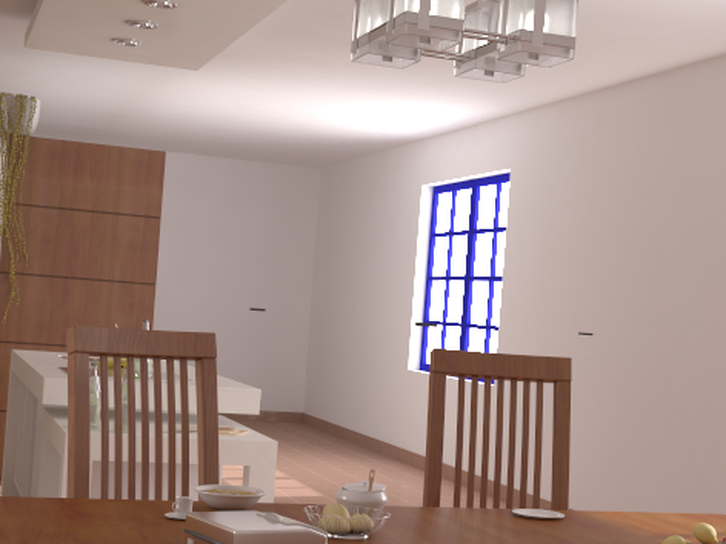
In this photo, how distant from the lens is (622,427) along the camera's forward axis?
7.20 metres

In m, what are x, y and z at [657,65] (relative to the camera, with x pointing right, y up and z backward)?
(1.50, 1.05, -6.94)

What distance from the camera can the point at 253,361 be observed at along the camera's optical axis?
1323 cm

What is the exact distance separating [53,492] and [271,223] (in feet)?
25.9

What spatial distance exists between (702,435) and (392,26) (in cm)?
464

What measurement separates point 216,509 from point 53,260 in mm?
5728

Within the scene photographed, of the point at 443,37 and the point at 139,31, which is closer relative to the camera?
the point at 443,37

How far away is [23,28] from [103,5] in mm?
1603

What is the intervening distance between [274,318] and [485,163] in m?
4.45

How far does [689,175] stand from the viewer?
6.76m

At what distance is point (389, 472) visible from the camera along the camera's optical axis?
968 centimetres

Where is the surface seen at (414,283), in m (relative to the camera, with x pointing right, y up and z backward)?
(0.40, -0.09, -10.55)

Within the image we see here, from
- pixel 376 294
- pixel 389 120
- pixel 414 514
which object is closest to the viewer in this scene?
pixel 414 514

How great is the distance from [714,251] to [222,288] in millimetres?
7328

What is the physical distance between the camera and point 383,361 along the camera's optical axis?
1112 centimetres

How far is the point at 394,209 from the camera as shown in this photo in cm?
1117

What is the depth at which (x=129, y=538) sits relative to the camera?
2198mm

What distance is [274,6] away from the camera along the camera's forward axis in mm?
5701

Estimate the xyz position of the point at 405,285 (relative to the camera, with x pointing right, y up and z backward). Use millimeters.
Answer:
(337, -105, -10760)

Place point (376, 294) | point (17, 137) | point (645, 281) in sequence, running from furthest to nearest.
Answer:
point (376, 294) → point (17, 137) → point (645, 281)

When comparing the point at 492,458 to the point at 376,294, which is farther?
the point at 376,294

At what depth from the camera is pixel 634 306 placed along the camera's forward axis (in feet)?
23.6

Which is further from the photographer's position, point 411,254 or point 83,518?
point 411,254
